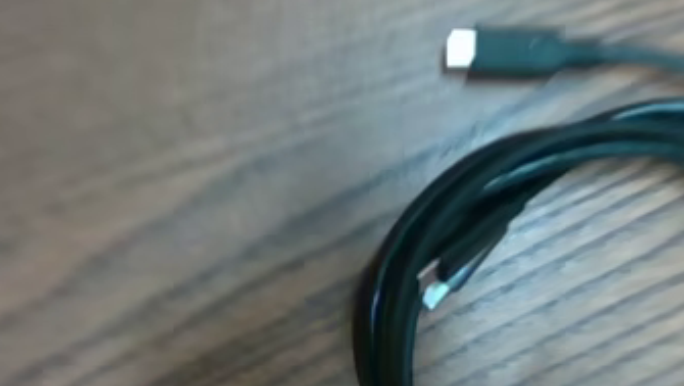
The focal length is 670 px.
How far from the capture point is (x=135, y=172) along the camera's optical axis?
18.6cm

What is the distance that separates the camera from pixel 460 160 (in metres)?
0.171

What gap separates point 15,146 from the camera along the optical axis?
190 mm

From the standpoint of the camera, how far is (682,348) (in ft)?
0.546

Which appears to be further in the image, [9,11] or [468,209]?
[9,11]

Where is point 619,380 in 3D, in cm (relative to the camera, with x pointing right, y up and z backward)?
(7.4, -5.0, -16.7)

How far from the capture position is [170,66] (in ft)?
0.619

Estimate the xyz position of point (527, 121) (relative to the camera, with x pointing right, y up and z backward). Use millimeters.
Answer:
(51, 20, -177)

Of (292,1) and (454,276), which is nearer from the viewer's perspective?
(454,276)

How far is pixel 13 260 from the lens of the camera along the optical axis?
18.7 centimetres

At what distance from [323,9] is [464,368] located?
0.343 feet

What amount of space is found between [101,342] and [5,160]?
5.5 cm

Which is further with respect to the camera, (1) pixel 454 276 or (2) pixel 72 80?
(2) pixel 72 80

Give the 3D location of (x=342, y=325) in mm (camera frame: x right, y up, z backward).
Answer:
(1, -35, -177)

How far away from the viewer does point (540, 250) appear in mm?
173

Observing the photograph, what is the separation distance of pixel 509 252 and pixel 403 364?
4.1 cm

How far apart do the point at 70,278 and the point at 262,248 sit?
0.051 m

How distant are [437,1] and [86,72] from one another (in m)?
0.097

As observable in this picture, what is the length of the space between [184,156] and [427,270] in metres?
0.072

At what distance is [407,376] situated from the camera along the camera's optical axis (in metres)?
0.164

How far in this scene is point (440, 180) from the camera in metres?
0.167
